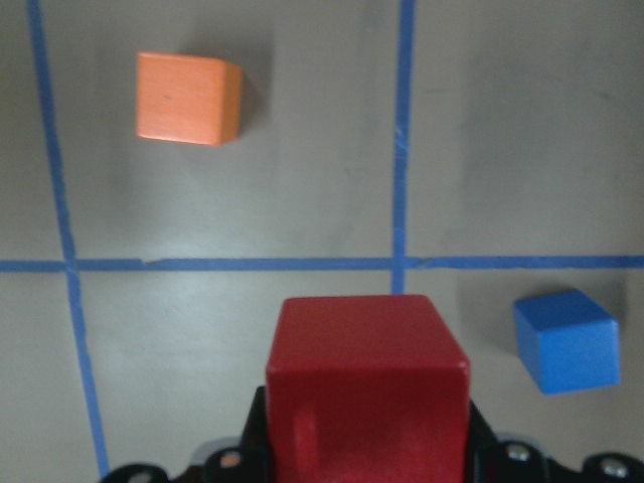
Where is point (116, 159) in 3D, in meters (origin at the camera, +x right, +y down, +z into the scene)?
(-0.146, -0.058, 0.330)

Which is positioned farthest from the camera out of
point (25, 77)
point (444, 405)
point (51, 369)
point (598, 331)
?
point (51, 369)

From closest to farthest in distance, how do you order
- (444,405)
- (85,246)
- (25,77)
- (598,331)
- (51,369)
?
(444,405)
(598,331)
(25,77)
(85,246)
(51,369)

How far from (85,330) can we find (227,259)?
13.4 cm

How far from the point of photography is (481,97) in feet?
1.00

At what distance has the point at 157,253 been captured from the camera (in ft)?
1.14

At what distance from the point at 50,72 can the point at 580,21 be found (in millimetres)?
346

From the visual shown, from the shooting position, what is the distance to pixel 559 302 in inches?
12.72

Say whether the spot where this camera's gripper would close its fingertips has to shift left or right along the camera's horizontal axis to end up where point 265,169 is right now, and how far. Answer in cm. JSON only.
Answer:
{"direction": "left", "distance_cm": 5.3}

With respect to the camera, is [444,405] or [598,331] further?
[598,331]

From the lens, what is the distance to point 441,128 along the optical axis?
0.31m

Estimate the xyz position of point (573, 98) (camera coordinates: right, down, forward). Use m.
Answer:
(0.162, -0.093, 0.304)

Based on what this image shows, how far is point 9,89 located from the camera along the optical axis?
31.8cm

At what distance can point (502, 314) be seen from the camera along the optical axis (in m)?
0.35

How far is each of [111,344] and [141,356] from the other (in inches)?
1.01

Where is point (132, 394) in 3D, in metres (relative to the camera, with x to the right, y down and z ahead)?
(-0.159, 0.127, 0.387)

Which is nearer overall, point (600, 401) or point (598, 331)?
point (598, 331)

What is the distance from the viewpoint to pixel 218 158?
32.6cm

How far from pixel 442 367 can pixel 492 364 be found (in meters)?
0.27

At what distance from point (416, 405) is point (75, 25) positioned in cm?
32.0

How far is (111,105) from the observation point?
318 mm

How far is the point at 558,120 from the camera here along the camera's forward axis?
30.8 cm

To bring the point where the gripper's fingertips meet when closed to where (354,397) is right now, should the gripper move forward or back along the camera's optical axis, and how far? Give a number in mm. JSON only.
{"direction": "back", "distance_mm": 41}

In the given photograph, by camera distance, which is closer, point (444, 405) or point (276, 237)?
point (444, 405)

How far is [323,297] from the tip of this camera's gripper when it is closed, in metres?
0.04

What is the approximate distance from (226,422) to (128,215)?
187mm

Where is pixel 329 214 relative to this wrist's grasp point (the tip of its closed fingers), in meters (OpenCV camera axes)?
(-0.008, -0.077, 0.174)
